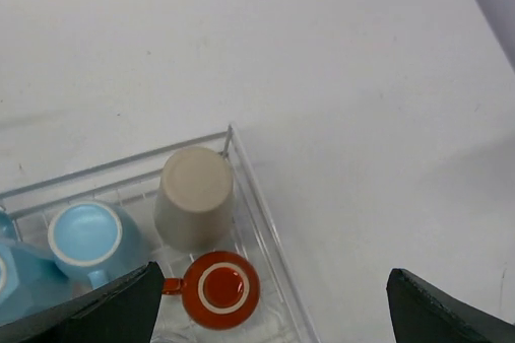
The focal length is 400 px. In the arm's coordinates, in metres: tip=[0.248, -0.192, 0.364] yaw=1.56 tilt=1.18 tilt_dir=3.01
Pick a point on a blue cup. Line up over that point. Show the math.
Blue cup: pixel (85, 234)
Where the gripper would land: (214, 315)
Gap right in the image ≈ -0.115 m
Gap up in the image ≈ 0.059 m
Image right, in the arm's axes = (cos(yaw), sin(yaw)) = (cos(1.56), sin(1.56)) = (0.011, 1.000)
Image up, in the arm's axes = (-sin(yaw), cos(yaw)) = (-1.000, 0.011)
Move = gap right * image right + gap up * image up = -0.115 * (0.011, 1.000) + 0.059 * (-1.000, 0.011) = (-0.060, -0.114) m
Target = tip + move = (0.248, -0.192) + (-0.060, -0.114) = (0.188, -0.306) m
Length of the move = sqrt((-0.060)^2 + (-0.114)^2) = 0.129 m
Lined up before moving (within 0.02 m)? 0.129 >= 0.02, so no
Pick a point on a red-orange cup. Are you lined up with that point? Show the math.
Red-orange cup: pixel (220, 289)
Where the gripper would land: (214, 315)
Gap right in the image ≈ 0.005 m
Gap up in the image ≈ 0.025 m
Image right, in the arm's axes = (cos(yaw), sin(yaw)) = (cos(1.56), sin(1.56)) = (0.011, 1.000)
Image up, in the arm's axes = (-sin(yaw), cos(yaw)) = (-1.000, 0.011)
Move = gap right * image right + gap up * image up = 0.005 * (0.011, 1.000) + 0.025 * (-1.000, 0.011) = (-0.025, 0.005) m
Target = tip + move = (0.248, -0.192) + (-0.025, 0.005) = (0.223, -0.187) m
Length of the move = sqrt((-0.025)^2 + 0.005^2) = 0.025 m
Lined up (within 0.02 m)? 0.025 >= 0.02, so no
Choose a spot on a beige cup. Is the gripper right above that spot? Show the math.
Beige cup: pixel (194, 195)
Where the gripper would land: (214, 315)
Gap right in the image ≈ -0.029 m
Gap up in the image ≈ 0.095 m
Image right, in the arm's axes = (cos(yaw), sin(yaw)) = (cos(1.56), sin(1.56)) = (0.011, 1.000)
Image up, in the arm's axes = (-sin(yaw), cos(yaw)) = (-1.000, 0.011)
Move = gap right * image right + gap up * image up = -0.029 * (0.011, 1.000) + 0.095 * (-1.000, 0.011) = (-0.095, -0.028) m
Target = tip + move = (0.248, -0.192) + (-0.095, -0.028) = (0.153, -0.220) m
Length of the move = sqrt((-0.095)^2 + (-0.028)^2) = 0.099 m
Lined up (within 0.02 m)? 0.099 >= 0.02, so no
